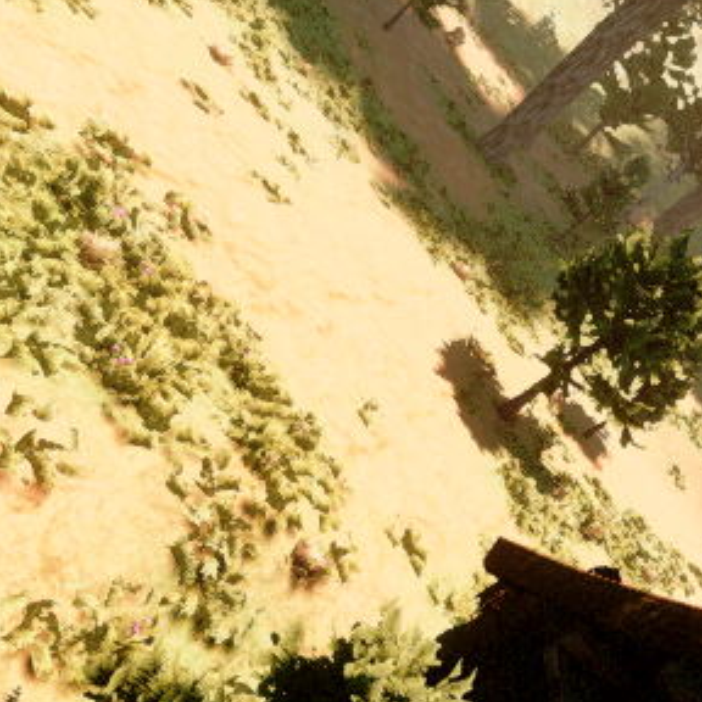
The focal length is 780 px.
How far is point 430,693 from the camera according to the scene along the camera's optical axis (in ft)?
12.8

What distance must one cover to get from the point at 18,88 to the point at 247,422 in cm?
459

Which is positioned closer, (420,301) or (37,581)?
(37,581)

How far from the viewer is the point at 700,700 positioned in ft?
12.2

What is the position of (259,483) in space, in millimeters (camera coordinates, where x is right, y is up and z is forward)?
(-875, -1394, 8073)

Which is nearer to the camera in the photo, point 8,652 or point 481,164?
point 8,652

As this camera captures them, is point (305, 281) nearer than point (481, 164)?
Yes

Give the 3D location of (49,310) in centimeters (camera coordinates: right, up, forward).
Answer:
(-255, 28, 750)

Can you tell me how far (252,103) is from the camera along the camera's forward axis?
15.1 m

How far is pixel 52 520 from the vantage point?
6429 millimetres

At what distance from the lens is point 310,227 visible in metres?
13.2

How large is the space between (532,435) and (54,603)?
11.4 metres

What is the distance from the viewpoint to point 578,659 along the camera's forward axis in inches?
181

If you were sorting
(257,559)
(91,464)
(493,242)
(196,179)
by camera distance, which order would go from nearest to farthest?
(91,464)
(257,559)
(196,179)
(493,242)

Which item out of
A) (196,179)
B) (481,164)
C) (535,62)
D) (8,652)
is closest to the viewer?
(8,652)

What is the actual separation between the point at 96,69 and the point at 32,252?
183 inches

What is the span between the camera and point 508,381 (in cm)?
1693

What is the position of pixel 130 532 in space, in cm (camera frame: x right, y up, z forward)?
(-182, -159, 688)

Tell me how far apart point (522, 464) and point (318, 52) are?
36.1 ft

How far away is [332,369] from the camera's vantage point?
1079 cm

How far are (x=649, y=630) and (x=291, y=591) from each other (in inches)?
181

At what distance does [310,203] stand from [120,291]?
650cm

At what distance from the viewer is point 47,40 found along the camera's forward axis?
1121cm
